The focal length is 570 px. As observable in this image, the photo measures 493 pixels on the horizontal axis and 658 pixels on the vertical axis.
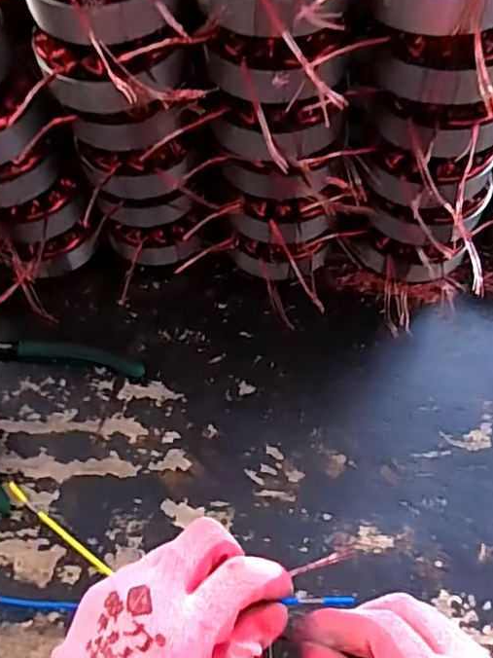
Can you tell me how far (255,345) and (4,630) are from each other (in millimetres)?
245

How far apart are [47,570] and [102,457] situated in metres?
0.077

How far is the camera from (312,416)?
0.401 meters

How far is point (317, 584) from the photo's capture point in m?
0.340

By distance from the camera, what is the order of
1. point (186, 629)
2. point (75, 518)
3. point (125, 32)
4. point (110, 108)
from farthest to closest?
point (75, 518), point (110, 108), point (125, 32), point (186, 629)

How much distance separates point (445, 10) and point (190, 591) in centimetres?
30.3

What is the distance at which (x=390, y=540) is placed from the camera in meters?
0.358

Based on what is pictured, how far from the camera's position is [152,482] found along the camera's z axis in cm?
37.5

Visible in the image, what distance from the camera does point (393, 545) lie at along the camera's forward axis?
356mm

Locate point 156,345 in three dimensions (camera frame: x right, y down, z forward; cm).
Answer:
(-6.9, 1.3, 43.1)

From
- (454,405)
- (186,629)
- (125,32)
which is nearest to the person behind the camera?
(186,629)

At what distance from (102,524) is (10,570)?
0.061 m

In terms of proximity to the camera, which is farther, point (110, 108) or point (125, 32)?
point (110, 108)

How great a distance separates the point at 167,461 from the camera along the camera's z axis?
15.04 inches

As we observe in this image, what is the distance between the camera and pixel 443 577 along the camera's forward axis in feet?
1.137

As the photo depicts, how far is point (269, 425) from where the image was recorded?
397 mm

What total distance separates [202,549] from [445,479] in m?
0.187

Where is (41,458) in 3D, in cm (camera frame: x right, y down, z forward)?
(-14.0, 8.9, 38.1)

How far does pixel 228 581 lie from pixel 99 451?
0.162 meters

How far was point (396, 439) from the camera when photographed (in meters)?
0.393

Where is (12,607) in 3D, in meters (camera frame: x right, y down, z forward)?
(-0.139, 0.165, 0.329)

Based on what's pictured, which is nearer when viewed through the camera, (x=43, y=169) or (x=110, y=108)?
(x=110, y=108)

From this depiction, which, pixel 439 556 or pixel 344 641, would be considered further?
pixel 439 556
